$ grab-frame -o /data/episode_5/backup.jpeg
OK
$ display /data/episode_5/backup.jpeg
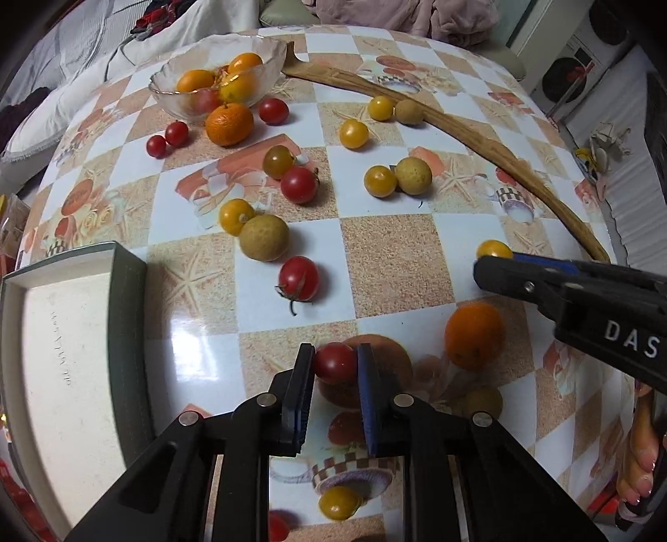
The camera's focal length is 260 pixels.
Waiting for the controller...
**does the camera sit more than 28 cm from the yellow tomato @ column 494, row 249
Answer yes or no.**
No

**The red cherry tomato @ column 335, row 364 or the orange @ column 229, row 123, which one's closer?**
The red cherry tomato

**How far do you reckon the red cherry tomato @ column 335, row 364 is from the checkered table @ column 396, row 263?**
Approximately 7.5 cm

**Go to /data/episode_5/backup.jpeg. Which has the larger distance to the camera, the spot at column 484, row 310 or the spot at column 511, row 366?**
The spot at column 511, row 366

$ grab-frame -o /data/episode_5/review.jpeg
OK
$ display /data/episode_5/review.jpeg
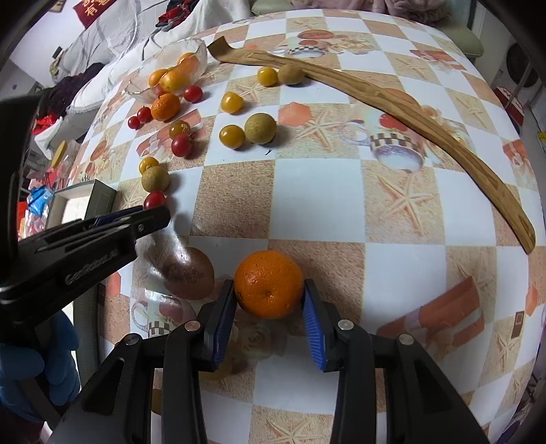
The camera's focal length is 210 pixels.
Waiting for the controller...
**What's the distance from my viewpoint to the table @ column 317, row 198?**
Approximately 14.3 cm

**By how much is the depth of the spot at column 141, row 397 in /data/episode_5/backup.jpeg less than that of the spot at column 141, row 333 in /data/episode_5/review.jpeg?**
4.8 cm

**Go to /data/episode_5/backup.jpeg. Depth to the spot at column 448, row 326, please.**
Approximately 13.2 cm

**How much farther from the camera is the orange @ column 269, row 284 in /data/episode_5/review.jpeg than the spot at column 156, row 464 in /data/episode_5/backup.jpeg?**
5.8 cm

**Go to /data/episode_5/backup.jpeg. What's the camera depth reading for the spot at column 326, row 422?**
Approximately 12.5 cm

